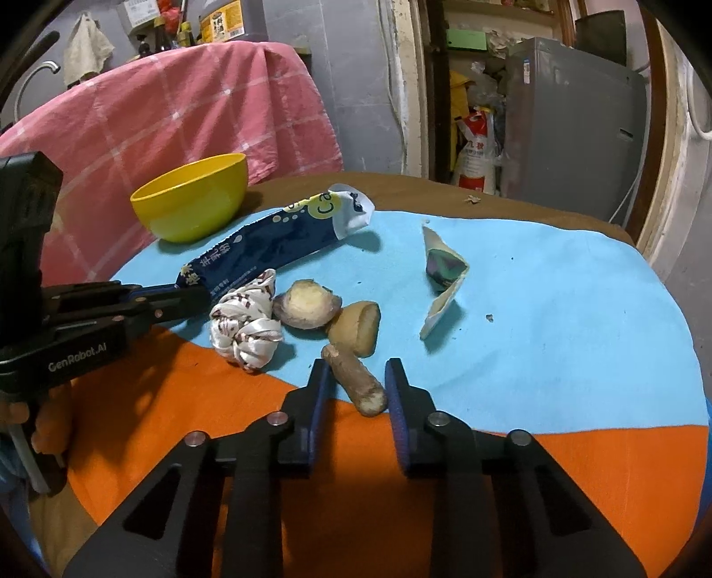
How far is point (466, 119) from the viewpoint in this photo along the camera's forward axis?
1130mm

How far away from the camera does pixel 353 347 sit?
0.437 feet

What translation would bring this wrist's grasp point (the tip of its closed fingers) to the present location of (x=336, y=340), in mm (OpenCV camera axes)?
(-10, -14, 8)

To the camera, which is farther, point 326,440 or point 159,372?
point 159,372

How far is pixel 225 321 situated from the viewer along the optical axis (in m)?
0.12

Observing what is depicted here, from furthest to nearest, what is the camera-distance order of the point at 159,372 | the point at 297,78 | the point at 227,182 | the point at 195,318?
the point at 297,78, the point at 227,182, the point at 195,318, the point at 159,372

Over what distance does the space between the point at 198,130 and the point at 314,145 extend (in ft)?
0.89

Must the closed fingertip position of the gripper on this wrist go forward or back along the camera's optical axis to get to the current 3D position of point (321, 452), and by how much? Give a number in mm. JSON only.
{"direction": "back", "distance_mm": 37}

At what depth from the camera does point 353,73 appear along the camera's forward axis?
1.544 ft

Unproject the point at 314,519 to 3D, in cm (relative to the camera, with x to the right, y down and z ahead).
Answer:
(-1.3, 7.7, 7.0)

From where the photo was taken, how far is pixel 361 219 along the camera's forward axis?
0.17m

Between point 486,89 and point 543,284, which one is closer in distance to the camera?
point 543,284

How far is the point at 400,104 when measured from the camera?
499 mm

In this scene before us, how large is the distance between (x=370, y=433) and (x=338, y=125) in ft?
2.22

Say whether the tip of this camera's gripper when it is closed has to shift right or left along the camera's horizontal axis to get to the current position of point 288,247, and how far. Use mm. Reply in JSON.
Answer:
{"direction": "left", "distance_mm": 43}

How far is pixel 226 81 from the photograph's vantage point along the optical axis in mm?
292

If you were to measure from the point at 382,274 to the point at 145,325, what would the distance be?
0.14 metres

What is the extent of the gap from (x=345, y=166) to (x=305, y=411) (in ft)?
2.24

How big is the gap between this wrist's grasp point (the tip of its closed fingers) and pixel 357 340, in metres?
0.02

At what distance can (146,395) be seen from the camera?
0.11 meters

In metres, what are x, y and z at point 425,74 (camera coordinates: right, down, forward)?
(0.168, -0.515, 0.462)

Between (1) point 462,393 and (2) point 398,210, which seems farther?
(2) point 398,210

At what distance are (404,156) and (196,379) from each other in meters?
0.64

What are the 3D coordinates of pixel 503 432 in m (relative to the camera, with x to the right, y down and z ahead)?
(0.060, 0.054, 0.087)

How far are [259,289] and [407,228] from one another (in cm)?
11.2

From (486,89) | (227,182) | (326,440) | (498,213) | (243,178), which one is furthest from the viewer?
(486,89)

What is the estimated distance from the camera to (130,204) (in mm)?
241
